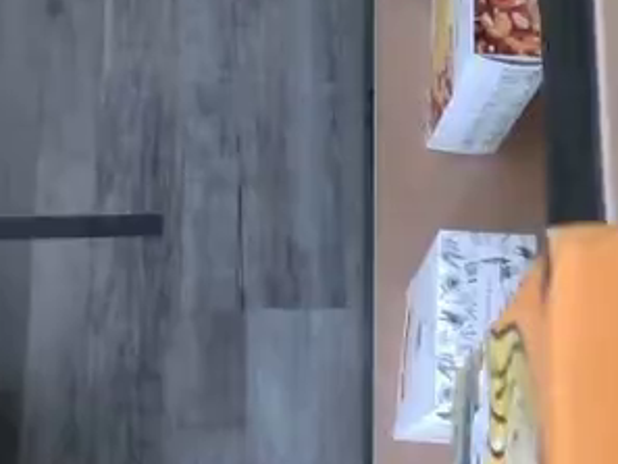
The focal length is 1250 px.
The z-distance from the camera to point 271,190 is 1083 millimetres.
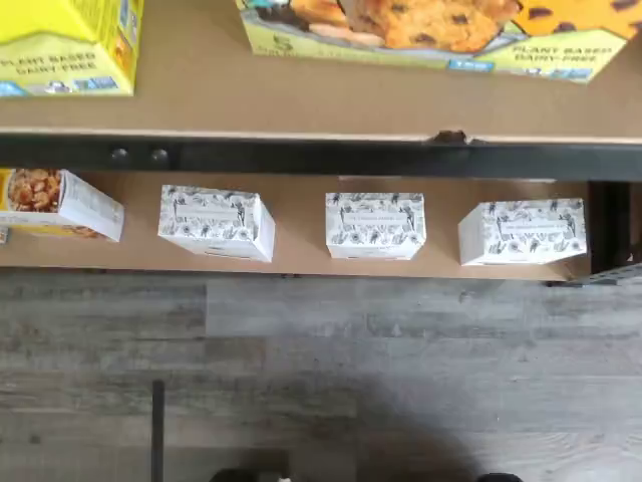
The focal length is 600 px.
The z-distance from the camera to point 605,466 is 934 millimetres.
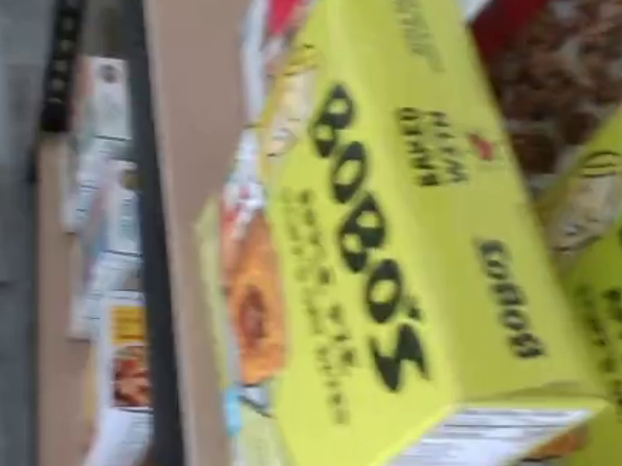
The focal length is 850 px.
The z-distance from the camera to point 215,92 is 446 millimetres.
